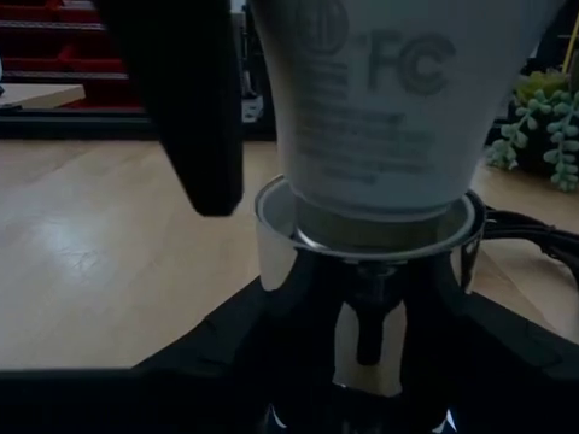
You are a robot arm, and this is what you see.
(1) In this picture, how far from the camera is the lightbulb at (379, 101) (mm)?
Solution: About 60 mm.
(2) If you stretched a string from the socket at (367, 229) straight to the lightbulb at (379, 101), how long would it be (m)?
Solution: Roughly 0.023 m in a straight line.
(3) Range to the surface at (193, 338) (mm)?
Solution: It's 69 mm away.
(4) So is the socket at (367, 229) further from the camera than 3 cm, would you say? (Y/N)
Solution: Y
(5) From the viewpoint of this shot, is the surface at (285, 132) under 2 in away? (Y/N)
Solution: N
